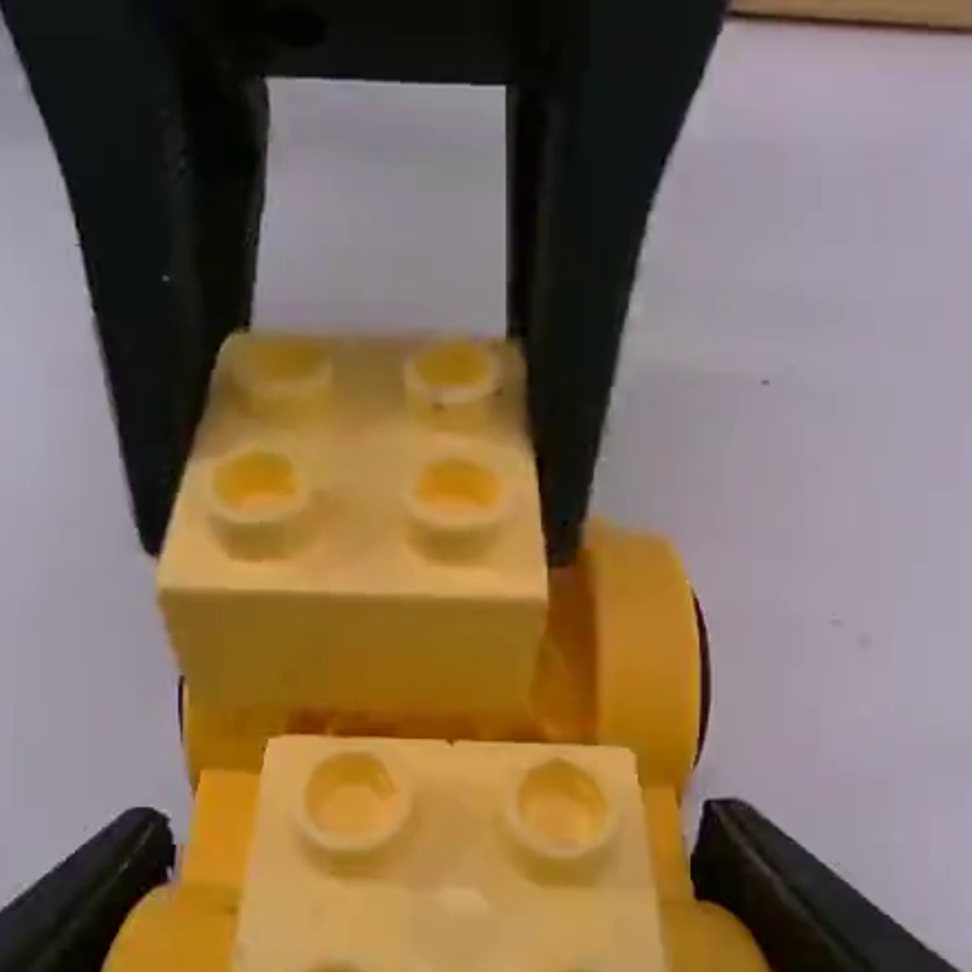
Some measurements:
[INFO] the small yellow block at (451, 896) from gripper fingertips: 33 millimetres
